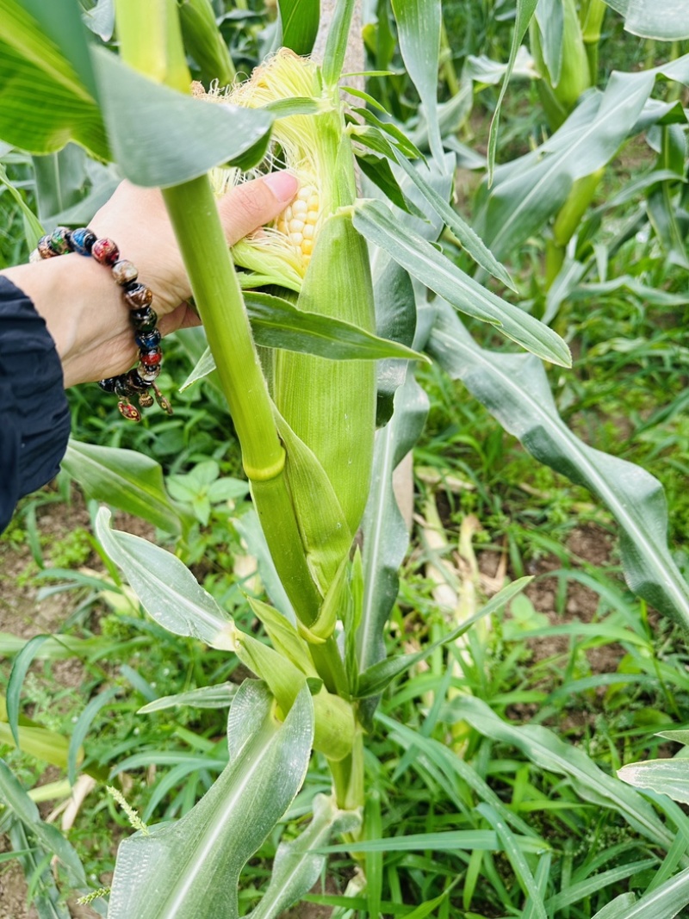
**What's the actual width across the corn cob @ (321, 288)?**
58 millimeters

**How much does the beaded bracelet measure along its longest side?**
100 millimeters

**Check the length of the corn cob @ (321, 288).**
247 millimeters

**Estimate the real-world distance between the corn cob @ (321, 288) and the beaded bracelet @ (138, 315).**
100 millimeters

